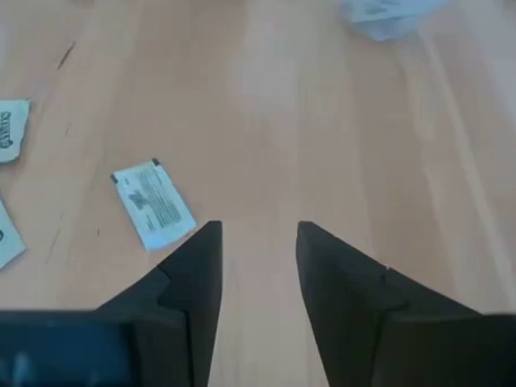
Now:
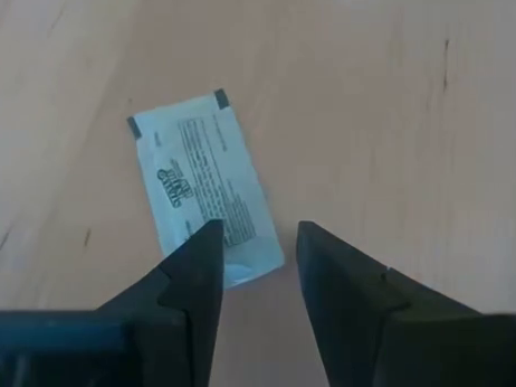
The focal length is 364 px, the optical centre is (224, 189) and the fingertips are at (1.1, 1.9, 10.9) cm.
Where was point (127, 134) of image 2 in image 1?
[110, 182]
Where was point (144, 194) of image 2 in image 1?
[123, 207]
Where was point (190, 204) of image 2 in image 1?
[147, 208]
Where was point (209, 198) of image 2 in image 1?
[157, 205]
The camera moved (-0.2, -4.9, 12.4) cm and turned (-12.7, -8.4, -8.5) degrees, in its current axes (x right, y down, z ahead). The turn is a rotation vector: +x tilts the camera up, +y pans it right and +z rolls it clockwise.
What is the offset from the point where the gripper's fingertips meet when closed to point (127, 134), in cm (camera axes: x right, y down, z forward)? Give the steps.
Same point in image 1: (110, 182)
Lens distortion: small
Without the rotation = (110, 182) rotated by (12.7, 8.4, 8.5) degrees = (172, 88)
Shift in y = 88 − 134 = -46 px
Pixels from centre = 88 − 189 = -101 px
Depth = (focal length × move down − pixels from centre × move ahead) ÷ shift = (364 × (-4.9) − (-101) × 12.4) ÷ (-46) = (-1783.6 − (-1252.4)) ÷ (-46) = -531.2 ÷ (-46) = 11.5 cm
Right of the camera = (x − centre x) × depth ÷ focal length = (127 − 224) × 11.5 ÷ 364 = -3.1 cm
Down from the camera = (y − centre y) × depth ÷ focal length = (134 − 189) × 11.5 ÷ 364 = -1.7 cm
From the fingertips = (right, down, depth) − fingertips = (-3.1, -1.7, 11.5) − (1.1, 1.9, 10.9) = (-4.2, -3.6, 0.6) cm
Is that point where the fingertips would close? no
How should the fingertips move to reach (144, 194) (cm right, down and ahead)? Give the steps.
Same point in image 1: (123, 207)
Lens distortion: small
Without the rotation = (123, 207) rotated by (12.7, 8.4, 8.5) degrees = (182, 115)
Shift in y = 115 − 194 = -79 px
Pixels from centre = 115 − 189 = -74 px
Depth = (focal length × move down − pixels from centre × move ahead) ÷ shift = (364 × (-4.9) − (-74) × 12.4) ÷ (-79) = (-1783.6 − (-917.6)) ÷ (-79) = -866 ÷ (-79) = 11.0 cm
Right of the camera = (x − centre x) × depth ÷ focal length = (144 − 224) × 11.0 ÷ 364 = -2.4 cm
Down from the camera = (y − centre y) × depth ÷ focal length = (194 − 189) × 11.0 ÷ 364 = 0.2 cm
From the fingertips = (right, down, depth) − fingertips = (-2.4, 0.2, 11.0) − (1.1, 1.9, 10.9) = (-3.5, -1.7, 0.1) cm
Is that point where the fingertips would close? maybe
